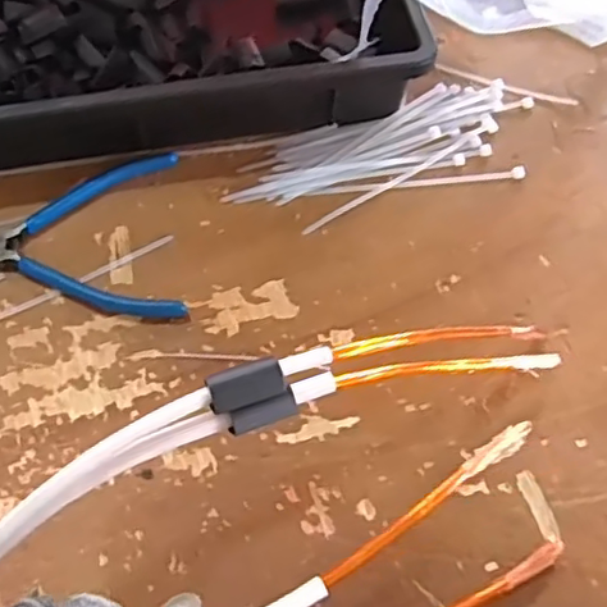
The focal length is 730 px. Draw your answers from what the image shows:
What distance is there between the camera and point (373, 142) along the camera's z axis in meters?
0.48

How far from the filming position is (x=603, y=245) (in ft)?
1.47

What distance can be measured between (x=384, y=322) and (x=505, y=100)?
0.18 m

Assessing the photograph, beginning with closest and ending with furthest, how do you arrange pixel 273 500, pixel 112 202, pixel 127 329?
pixel 273 500 → pixel 127 329 → pixel 112 202

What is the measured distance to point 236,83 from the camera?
0.43 meters

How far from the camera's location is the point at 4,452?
1.234 feet

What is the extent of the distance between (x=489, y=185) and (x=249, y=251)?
15.7cm

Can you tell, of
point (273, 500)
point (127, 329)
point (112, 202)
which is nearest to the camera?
point (273, 500)

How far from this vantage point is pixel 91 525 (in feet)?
1.19

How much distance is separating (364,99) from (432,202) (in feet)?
0.26

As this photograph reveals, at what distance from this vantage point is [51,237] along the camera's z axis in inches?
17.22

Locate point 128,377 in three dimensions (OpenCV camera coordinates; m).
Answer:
(-0.097, 0.041, 0.399)

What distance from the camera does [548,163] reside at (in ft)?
1.55

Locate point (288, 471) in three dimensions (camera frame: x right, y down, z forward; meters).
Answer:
(-0.008, 0.085, 0.379)

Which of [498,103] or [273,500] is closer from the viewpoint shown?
[273,500]

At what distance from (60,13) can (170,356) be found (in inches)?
10.15

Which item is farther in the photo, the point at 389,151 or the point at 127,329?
the point at 389,151

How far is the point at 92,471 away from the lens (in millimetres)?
291

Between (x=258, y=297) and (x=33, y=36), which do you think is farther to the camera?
(x=33, y=36)

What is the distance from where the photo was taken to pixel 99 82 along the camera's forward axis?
46.9 cm

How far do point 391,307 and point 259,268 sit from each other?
0.08 meters

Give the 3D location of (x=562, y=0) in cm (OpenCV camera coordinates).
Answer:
(19.0, -22.4, 54.9)

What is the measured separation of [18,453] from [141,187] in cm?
18.2
